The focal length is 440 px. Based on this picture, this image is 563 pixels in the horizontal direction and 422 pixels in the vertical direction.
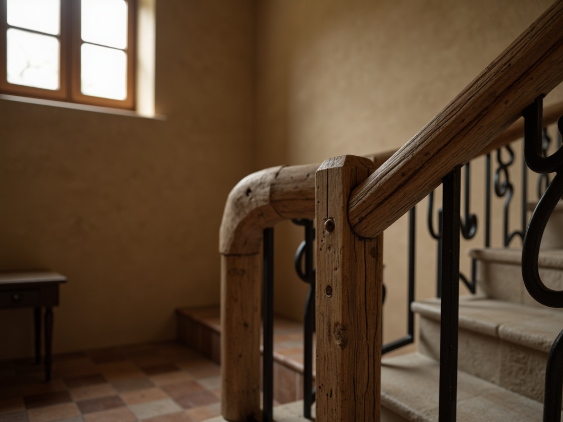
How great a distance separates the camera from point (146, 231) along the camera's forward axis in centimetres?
381

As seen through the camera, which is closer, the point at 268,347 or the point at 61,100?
the point at 268,347

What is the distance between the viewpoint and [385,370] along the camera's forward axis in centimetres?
148

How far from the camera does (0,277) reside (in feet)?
9.30

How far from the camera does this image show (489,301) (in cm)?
171

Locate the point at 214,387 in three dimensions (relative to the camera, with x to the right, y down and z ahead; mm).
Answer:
(-431, 1137, 2803)

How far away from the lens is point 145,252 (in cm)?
380

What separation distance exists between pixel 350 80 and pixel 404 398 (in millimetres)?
2608

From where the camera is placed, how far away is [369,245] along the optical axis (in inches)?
36.4

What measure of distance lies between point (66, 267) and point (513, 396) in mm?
3240

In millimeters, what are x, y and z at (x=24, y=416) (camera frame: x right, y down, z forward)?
(-1334, 1070, 2260)

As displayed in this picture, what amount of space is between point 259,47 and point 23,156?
2397 millimetres

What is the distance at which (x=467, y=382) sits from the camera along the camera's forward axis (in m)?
1.36

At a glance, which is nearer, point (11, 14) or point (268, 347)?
point (268, 347)

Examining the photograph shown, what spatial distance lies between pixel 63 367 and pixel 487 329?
288cm

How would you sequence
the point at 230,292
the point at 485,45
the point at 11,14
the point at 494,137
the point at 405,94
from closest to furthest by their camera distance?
the point at 494,137 < the point at 230,292 < the point at 485,45 < the point at 405,94 < the point at 11,14

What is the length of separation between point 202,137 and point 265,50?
110 cm

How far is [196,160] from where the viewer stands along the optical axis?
4.07m

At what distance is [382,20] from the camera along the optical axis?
3.04 meters

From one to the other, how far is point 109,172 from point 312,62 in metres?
1.95

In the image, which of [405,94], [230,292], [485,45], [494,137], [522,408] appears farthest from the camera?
[405,94]

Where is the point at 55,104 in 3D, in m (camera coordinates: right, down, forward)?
(-1.79, -0.85, 3.46)

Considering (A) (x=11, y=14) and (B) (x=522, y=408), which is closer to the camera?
(B) (x=522, y=408)
